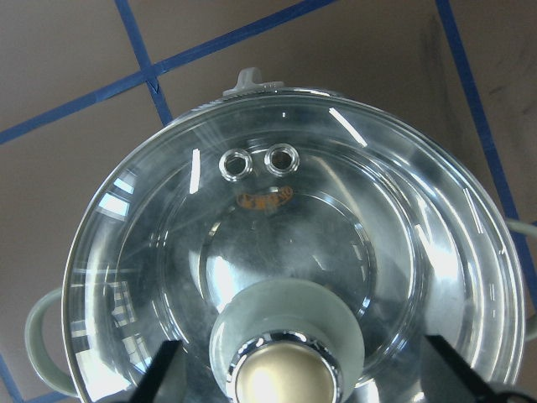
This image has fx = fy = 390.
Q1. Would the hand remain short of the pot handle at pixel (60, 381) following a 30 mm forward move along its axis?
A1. yes

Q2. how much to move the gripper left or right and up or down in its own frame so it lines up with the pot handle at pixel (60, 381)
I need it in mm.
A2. It's 138 mm to the left and 56 mm down in the gripper's frame.

